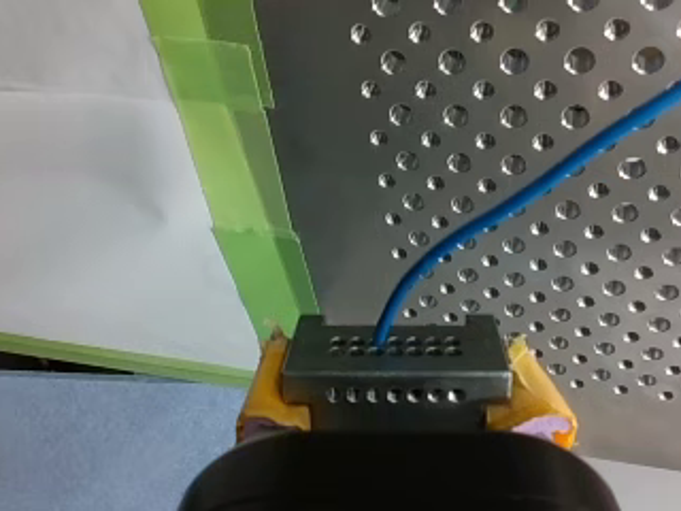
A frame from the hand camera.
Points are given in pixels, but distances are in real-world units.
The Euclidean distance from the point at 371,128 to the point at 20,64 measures 0.155 metres.
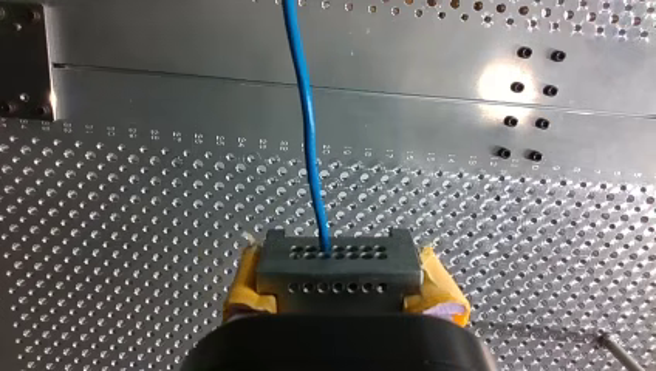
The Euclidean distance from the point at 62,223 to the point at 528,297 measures 0.478 metres.
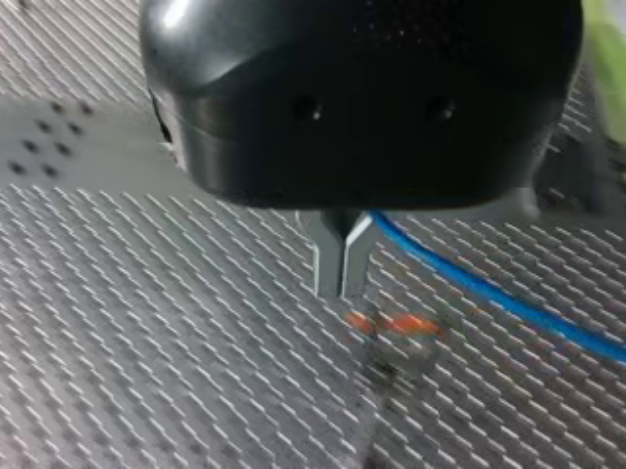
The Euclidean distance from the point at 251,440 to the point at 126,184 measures 0.258 metres.
